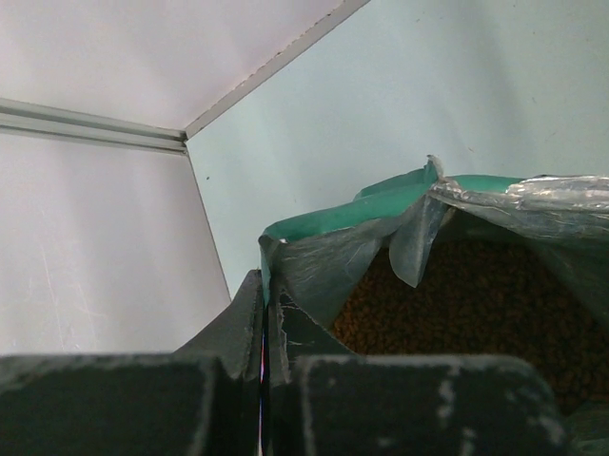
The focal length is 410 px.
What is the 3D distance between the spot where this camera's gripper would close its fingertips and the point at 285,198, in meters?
0.409

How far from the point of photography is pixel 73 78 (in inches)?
18.50

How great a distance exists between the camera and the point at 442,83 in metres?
0.438

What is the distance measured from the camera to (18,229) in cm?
44.5

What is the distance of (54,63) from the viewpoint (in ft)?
1.430

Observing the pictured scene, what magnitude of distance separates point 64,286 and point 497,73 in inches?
20.68

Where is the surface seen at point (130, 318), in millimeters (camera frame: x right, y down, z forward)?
(-228, 119, 519)

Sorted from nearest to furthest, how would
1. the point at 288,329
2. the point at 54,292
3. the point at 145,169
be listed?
the point at 288,329, the point at 54,292, the point at 145,169

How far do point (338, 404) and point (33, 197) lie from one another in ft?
1.820

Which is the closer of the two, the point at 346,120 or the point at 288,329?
the point at 288,329

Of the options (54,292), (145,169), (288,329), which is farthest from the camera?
(145,169)

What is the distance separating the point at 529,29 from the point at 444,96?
0.090 m

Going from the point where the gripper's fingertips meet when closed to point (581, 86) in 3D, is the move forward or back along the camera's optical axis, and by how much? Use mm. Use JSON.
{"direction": "forward", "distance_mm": 227}

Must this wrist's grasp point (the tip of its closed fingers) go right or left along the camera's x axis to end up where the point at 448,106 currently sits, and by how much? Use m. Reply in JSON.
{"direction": "right", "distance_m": 0.163}

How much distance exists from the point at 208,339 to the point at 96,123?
22.64 inches

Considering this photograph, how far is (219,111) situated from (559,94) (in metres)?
0.434

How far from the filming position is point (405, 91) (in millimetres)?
460

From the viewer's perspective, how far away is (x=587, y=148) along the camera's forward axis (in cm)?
37.5

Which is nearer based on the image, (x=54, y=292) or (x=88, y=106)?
(x=54, y=292)

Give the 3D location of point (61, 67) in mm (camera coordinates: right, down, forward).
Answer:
(-279, -184, 446)

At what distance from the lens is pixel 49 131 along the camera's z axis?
50.6cm

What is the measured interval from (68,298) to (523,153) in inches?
20.26

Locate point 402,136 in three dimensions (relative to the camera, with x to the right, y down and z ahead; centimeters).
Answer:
(10.7, -10.2, 46.4)

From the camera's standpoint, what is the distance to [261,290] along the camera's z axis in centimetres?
11.8

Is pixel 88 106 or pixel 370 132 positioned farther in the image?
pixel 88 106

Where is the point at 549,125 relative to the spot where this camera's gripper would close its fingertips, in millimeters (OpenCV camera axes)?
(237, -112, 240)

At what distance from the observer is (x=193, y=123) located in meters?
0.653
